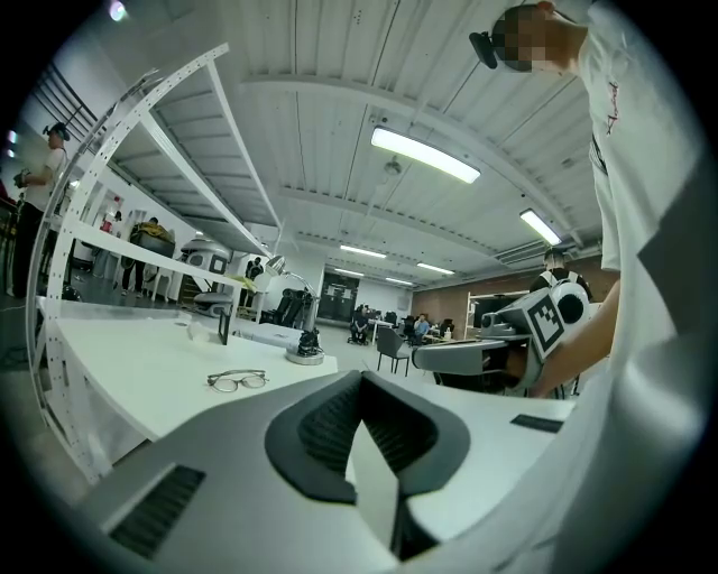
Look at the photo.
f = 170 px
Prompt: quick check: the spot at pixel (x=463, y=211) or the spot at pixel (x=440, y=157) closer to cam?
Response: The spot at pixel (x=440, y=157).

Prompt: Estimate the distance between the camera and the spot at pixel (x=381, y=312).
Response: 5.35 metres.

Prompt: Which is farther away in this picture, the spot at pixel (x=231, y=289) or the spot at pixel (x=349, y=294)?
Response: The spot at pixel (x=349, y=294).

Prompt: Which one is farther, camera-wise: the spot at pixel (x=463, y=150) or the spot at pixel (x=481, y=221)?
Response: The spot at pixel (x=481, y=221).

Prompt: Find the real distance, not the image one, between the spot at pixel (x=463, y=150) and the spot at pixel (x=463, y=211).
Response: 1.30 metres.

